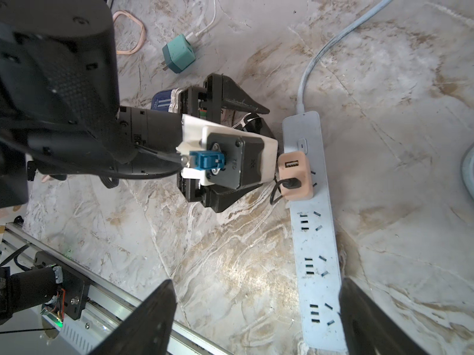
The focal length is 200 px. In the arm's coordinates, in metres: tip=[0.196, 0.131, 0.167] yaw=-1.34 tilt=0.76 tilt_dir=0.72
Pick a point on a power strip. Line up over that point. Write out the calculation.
Power strip: pixel (312, 215)
Going straight down, the gripper lands at: (307, 250)
Offset right in the image ≈ 0.007 m
Offset up in the image ≈ 0.033 m
Image right, in the arm's axes = (cos(yaw), sin(yaw)) = (cos(-1.34), sin(-1.34)) = (0.229, -0.973)
Image up, in the arm's axes = (-sin(yaw), cos(yaw)) = (0.973, 0.229)
Move = offset right * image right + offset up * image up = 0.007 * (0.229, -0.973) + 0.033 * (0.973, 0.229) = (0.034, 0.001) m
Target = tip + move = (0.196, 0.131) + (0.034, 0.001) = (0.230, 0.132) m
Length of the move = sqrt(0.034^2 + 0.001^2) = 0.034 m
Already lined up (within 0.02 m)? 0.034 >= 0.02, so no
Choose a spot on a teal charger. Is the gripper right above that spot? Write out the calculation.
Teal charger: pixel (179, 57)
Going straight down, the gripper lands at: (307, 250)
Offset right in the image ≈ -0.199 m
Offset up in the image ≈ 0.275 m
Image right, in the arm's axes = (cos(yaw), sin(yaw)) = (cos(-1.34), sin(-1.34)) = (0.229, -0.973)
Image up, in the arm's axes = (-sin(yaw), cos(yaw)) = (0.973, 0.229)
Move = offset right * image right + offset up * image up = -0.199 * (0.229, -0.973) + 0.275 * (0.973, 0.229) = (0.222, 0.257) m
Target = tip + move = (0.196, 0.131) + (0.222, 0.257) = (0.418, 0.388) m
Length of the move = sqrt(0.222^2 + 0.257^2) = 0.340 m
Lined up (within 0.02 m)? 0.340 >= 0.02, so no
